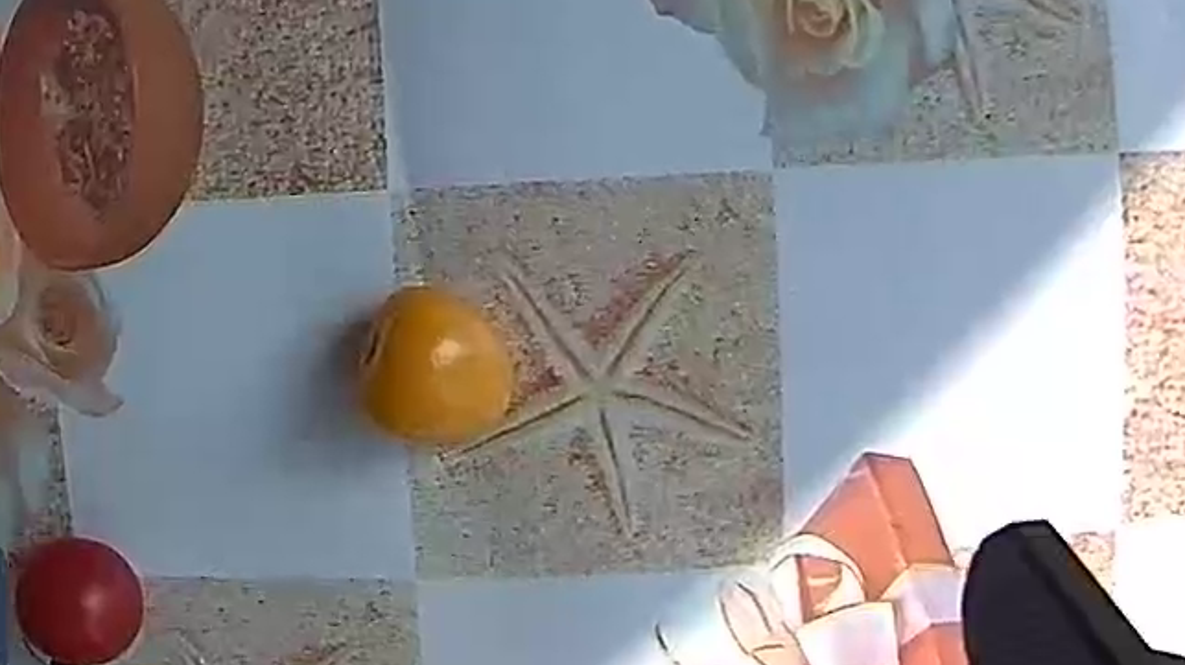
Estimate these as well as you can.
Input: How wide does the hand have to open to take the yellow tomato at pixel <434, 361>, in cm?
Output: ~2.4cm.
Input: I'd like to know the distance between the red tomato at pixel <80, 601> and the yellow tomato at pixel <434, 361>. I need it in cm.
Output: ~7.4cm.
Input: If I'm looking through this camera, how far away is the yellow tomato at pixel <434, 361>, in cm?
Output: ~16.7cm.
